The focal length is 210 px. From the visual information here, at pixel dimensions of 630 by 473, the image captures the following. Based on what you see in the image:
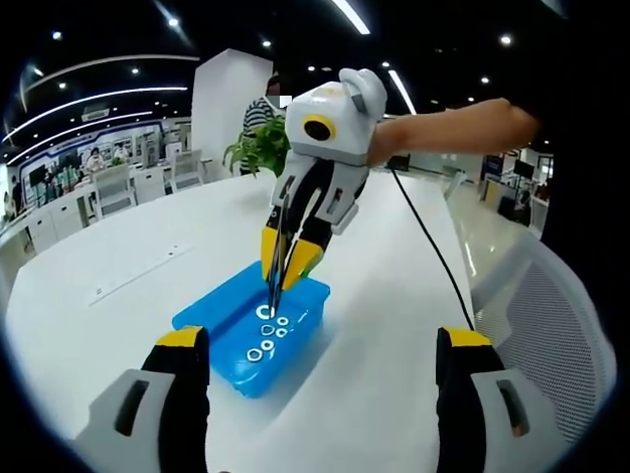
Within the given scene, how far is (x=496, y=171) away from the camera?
12.207 ft

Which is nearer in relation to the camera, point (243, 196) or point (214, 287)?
point (214, 287)

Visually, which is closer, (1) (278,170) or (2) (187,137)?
(1) (278,170)

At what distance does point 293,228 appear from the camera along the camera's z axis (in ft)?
0.659

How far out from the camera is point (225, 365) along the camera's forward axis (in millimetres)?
195

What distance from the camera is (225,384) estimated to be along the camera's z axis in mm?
175

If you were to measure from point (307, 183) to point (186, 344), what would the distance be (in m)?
0.173

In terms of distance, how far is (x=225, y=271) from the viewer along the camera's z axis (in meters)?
0.367

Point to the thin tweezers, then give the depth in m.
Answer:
[271, 280], 0.181 m

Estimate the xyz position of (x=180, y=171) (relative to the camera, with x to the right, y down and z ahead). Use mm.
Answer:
(-1722, -823, 2236)

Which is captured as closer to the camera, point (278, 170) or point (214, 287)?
point (214, 287)

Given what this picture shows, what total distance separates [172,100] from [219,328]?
5.731 m

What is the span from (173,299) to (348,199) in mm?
310

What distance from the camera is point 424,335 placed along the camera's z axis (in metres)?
0.245

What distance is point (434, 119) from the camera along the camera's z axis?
0.207 m

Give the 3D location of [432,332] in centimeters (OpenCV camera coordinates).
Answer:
(16.6, 13.8, 24.8)

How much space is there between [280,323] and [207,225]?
1.342ft

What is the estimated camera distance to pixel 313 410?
15.9cm
